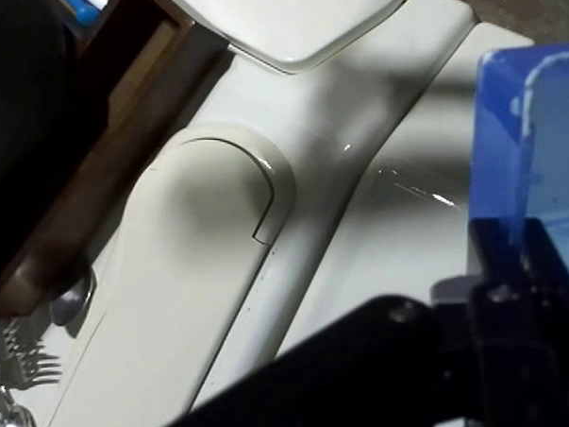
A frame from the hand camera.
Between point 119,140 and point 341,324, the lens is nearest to point 341,324.
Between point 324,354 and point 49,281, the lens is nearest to point 324,354.
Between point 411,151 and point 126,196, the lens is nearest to point 411,151.
